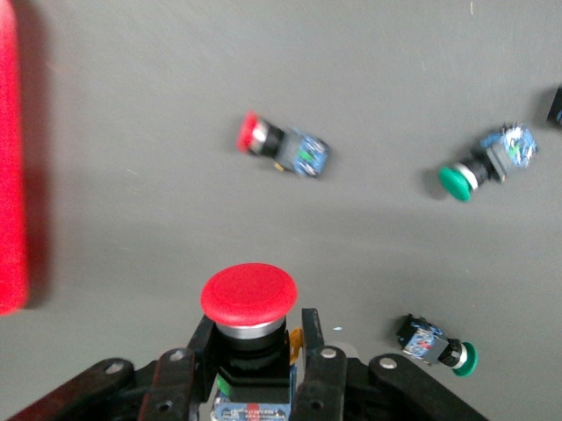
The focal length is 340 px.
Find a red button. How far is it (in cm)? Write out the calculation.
Position in the image: (248, 294)
Edge pixels: (201, 294), (297, 294)
Size in pixels = 297 - 201 = 96 px
True size ~ 4.1 cm
Depth = focal length * true size / size in pixels = 340 * 4.1 / 96 = 14.5 cm
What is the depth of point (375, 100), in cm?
31.6
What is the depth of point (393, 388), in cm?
9.8
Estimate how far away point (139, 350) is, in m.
0.408
